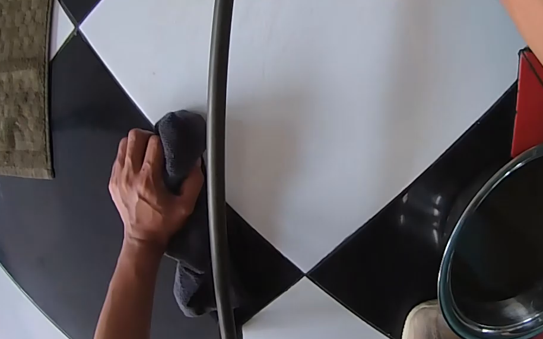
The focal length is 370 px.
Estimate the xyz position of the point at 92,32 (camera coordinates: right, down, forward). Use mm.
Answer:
(-220, -146, 374)

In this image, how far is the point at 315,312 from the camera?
45.2 centimetres

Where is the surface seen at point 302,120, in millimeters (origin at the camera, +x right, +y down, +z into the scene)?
(33, -52, 387)

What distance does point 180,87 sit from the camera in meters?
0.380

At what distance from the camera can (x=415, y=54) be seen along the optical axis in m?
0.362

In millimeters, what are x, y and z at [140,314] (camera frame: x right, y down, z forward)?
(-138, 147, 333)

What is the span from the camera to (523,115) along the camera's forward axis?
36.4cm

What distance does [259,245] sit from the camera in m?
0.432

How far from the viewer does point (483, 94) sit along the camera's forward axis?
0.371 meters

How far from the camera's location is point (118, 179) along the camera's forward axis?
361 mm

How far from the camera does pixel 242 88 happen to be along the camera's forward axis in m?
0.382

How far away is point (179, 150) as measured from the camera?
1.161 feet
